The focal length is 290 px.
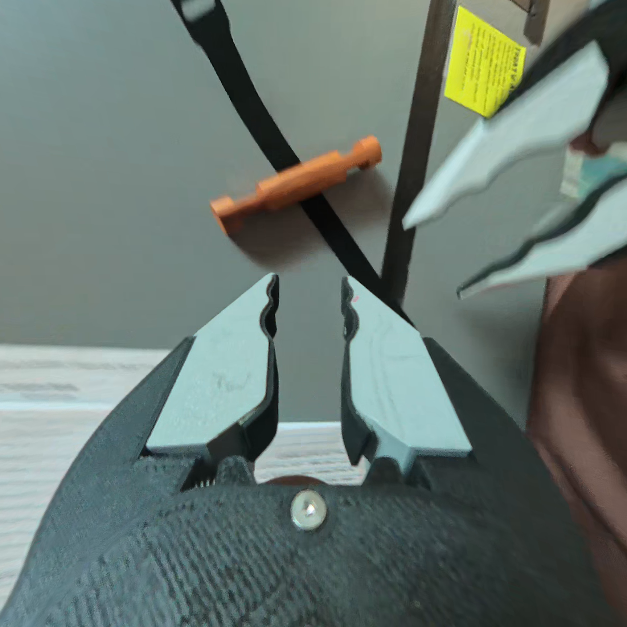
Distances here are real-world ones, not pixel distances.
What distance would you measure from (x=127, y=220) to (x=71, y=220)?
2.7cm

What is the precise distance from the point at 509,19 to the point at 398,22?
12.0 cm

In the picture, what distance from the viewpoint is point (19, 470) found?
152 mm

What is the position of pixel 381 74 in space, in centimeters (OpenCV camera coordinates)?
(5.1, -17.9, 21.4)

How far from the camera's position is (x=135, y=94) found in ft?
0.534

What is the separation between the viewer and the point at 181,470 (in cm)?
6.0

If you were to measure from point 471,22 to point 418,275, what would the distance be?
0.716ft

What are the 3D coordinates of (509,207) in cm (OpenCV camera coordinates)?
(17.7, -9.6, 26.1)

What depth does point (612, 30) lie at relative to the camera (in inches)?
4.21

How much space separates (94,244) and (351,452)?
172 mm

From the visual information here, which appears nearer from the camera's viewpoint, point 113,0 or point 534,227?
point 113,0

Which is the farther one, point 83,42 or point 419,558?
point 83,42

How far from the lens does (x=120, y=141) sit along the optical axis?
16.2 cm

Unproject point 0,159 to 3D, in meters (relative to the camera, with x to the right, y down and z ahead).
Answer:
(-0.158, -0.078, 0.145)

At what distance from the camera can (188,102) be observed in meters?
0.172

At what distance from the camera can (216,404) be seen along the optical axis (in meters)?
0.073

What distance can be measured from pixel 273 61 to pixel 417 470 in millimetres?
239

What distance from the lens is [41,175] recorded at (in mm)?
151

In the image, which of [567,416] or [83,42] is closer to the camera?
[83,42]

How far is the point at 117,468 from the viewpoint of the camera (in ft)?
0.197

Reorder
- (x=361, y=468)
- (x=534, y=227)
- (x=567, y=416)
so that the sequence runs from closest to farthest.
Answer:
(x=361, y=468) < (x=567, y=416) < (x=534, y=227)

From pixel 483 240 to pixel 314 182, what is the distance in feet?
0.539

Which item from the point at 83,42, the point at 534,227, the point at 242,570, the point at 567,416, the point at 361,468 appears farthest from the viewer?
the point at 534,227
